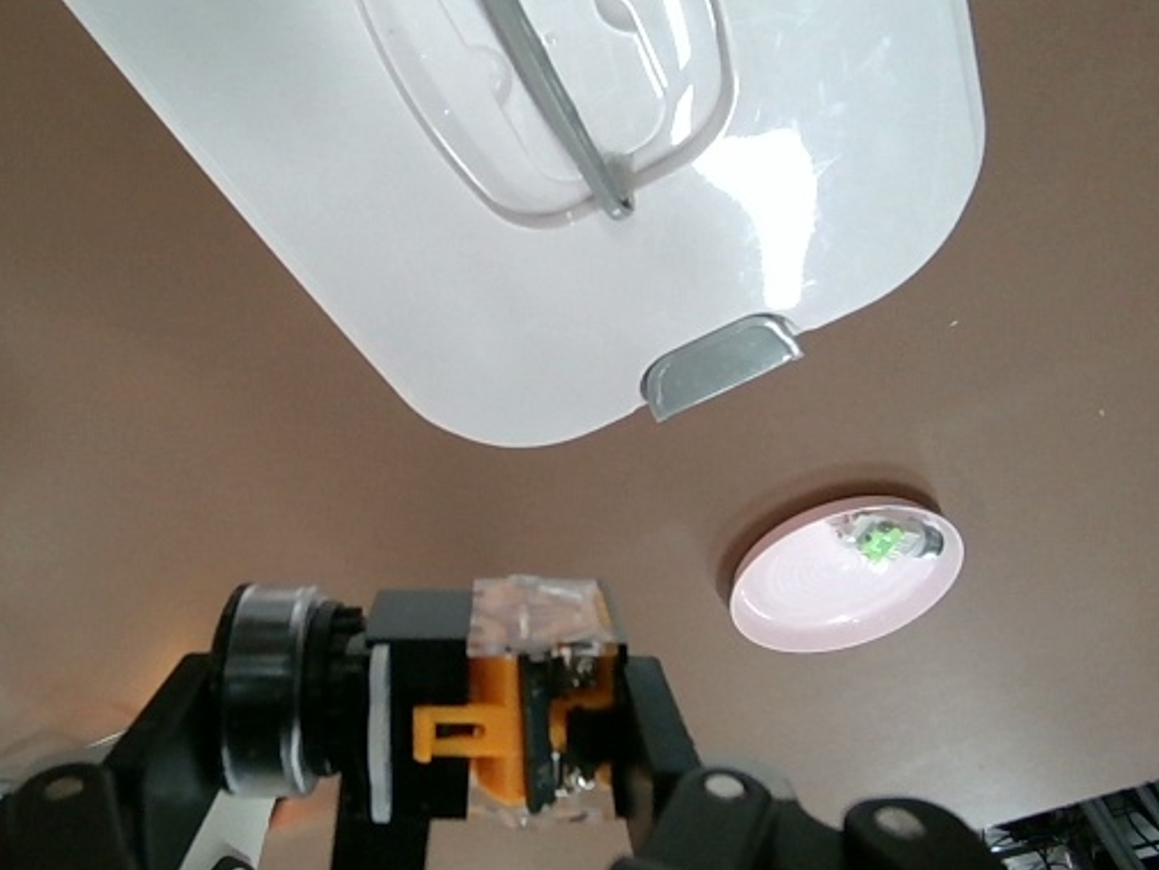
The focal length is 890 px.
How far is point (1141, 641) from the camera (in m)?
0.85
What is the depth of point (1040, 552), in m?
0.73
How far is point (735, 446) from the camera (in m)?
0.62
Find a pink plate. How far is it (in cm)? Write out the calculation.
Position in the image: (813, 593)
Endpoints: (733, 611), (957, 536)
Size in the image = sqrt((957 - 733)^2 + (611 - 536)^2) = 236 px
True size ≈ 18.1 cm
Depth = focal length * true size / size in the image = 890 * 18.1 / 236 = 68.3 cm
